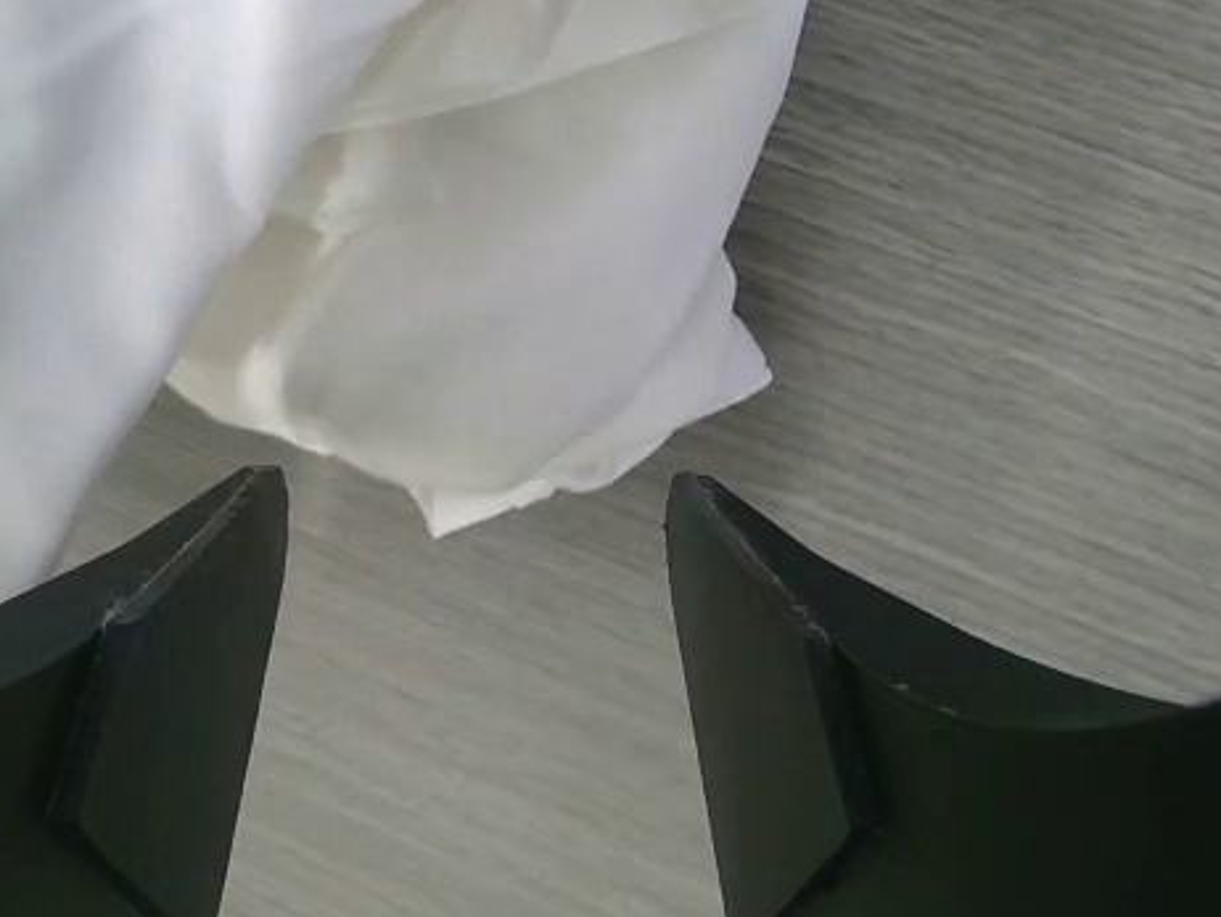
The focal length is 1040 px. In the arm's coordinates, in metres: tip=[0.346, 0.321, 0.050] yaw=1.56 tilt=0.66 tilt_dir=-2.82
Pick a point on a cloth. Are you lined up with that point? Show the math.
Cloth: at (323, 80)
Where the gripper would land if it went straight down: (483, 479)
Gap right in the picture ≈ -0.013 m
Gap up in the picture ≈ 0.057 m
Picture right, in the arm's axes = (cos(yaw), sin(yaw)) = (cos(1.56), sin(1.56)) = (0.011, 1.000)
Picture up, in the arm's axes = (-sin(yaw), cos(yaw)) = (-1.000, 0.011)
Move = gap right · picture right + gap up · picture up = -0.013 · (0.011, 1.000) + 0.057 · (-1.000, 0.011) = (-0.057, -0.012) m
Target = tip + move = (0.346, 0.321) + (-0.057, -0.012) = (0.289, 0.309) m
Distance to move = √((-0.057)² + (-0.012)²) = 0.058 m
Lined up (within 0.02 m)? 0.058 ≥ 0.02, so no
